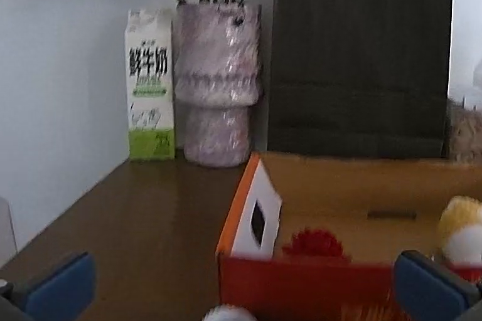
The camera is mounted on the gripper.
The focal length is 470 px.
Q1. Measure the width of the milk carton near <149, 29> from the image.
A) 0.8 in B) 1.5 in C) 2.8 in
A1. C

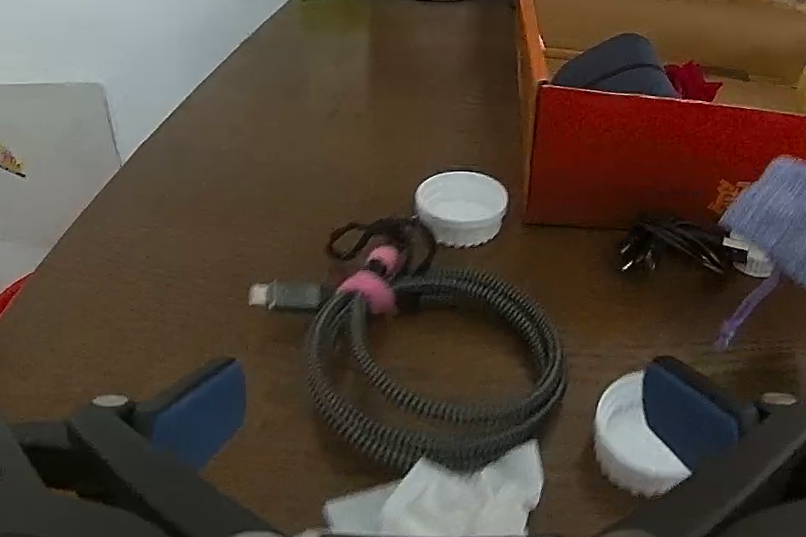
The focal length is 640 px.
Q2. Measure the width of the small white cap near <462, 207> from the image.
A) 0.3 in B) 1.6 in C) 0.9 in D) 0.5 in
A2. B

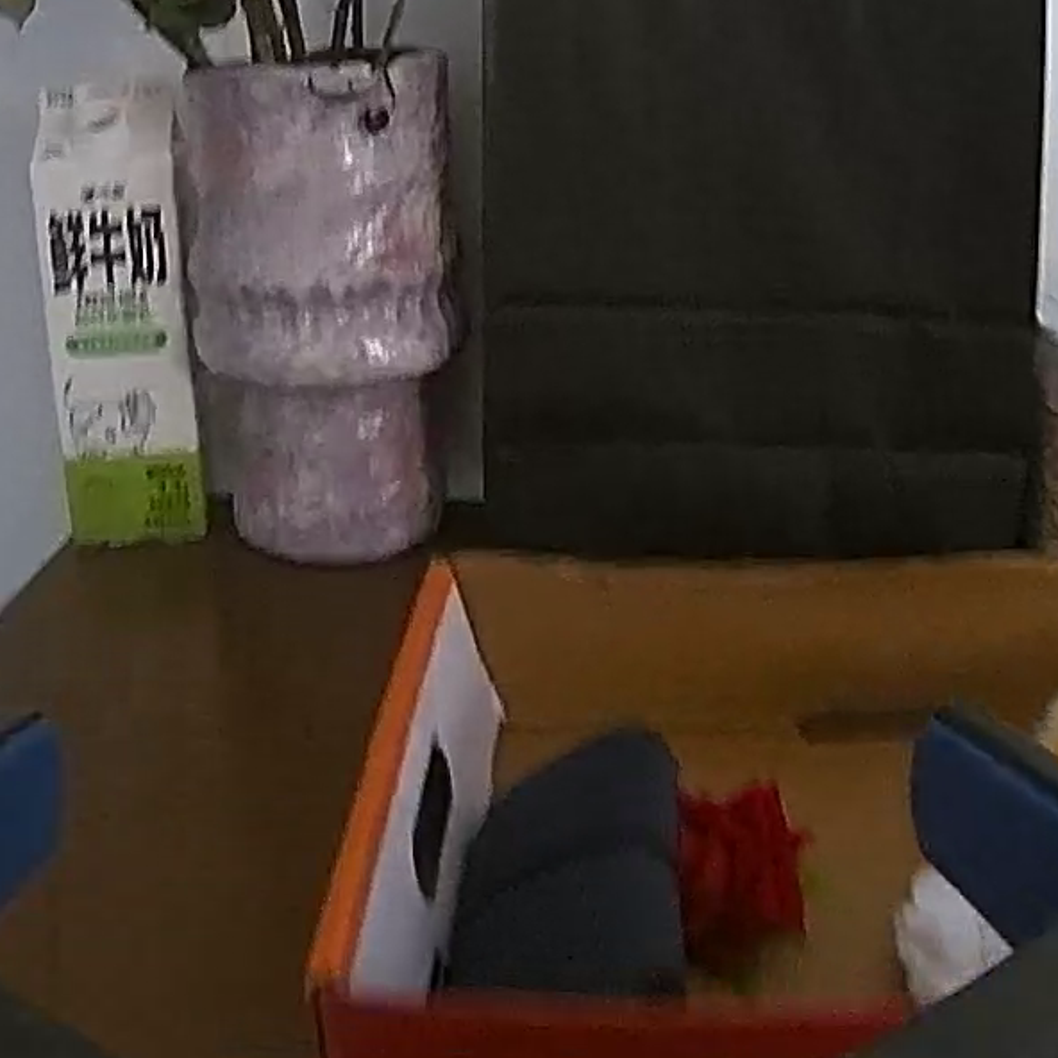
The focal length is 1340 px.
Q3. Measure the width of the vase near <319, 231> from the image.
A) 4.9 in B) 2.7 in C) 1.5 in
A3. A

